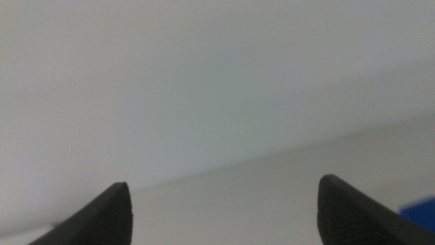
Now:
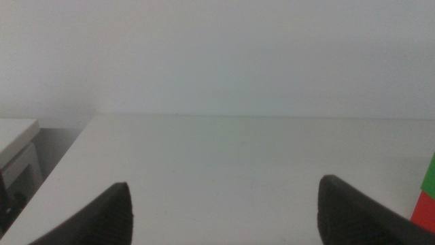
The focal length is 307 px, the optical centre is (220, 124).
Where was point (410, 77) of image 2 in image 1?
[380, 94]
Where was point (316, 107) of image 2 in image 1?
[300, 141]
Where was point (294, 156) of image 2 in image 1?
[292, 214]
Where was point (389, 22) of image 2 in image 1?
[349, 58]
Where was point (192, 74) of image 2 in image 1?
[182, 149]
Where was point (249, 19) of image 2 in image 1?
[219, 94]
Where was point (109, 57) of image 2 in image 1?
[104, 159]
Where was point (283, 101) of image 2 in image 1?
[269, 145]
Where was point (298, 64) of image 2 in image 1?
[275, 114]
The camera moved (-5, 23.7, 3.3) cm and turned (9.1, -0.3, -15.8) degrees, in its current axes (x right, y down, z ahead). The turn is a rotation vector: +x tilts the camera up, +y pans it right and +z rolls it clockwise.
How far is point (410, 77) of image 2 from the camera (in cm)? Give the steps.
Match in image 1: (380, 94)
Lens distortion: small
With the camera's turn undone = (380, 94) rotated by (-9.1, 0.3, 15.8) degrees = (379, 188)
Parallax in y = 188 - 77 = 111 px
Pixels from centre = 188 - 124 = 64 px
Depth = (focal length · move down - pixels from centre · move ahead) / parallax = (307 · 23.7 - 64 · 3.3) / 111 = (7275.9 - 211.2) / 111 = 7064.7 / 111 = 63.6 cm
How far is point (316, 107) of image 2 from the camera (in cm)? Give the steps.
Match in image 1: (300, 141)
Lens distortion: small
With the camera's turn undone = (300, 141) rotated by (-9.1, 0.3, 15.8) degrees = (289, 212)
Parallax in y = 212 - 107 = 105 px
Pixels from centre = 212 - 124 = 88 px
Depth = (focal length · move down - pixels from centre · move ahead) / parallax = (307 · 23.7 - 88 · 3.3) / 105 = (7275.9 - 290.4) / 105 = 6985.5 / 105 = 66.5 cm
